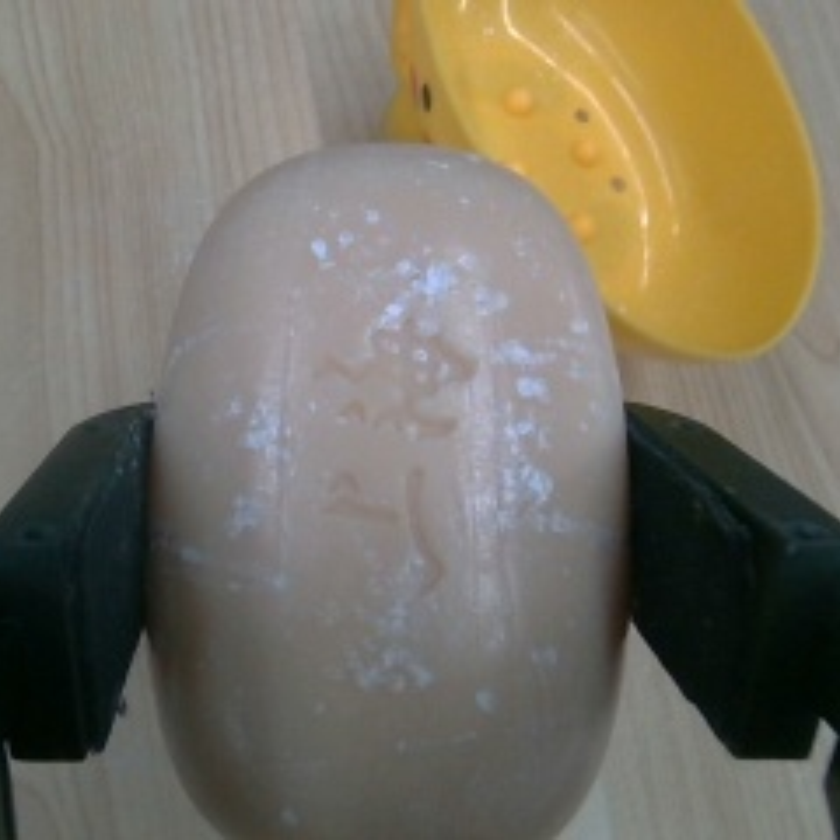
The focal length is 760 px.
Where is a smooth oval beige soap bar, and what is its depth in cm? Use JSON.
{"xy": [386, 572], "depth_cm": 6.9}
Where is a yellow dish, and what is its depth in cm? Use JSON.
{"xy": [617, 96], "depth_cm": 19.3}
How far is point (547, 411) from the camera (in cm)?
7.4
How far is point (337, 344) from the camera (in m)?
0.075
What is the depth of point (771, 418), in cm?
20.7
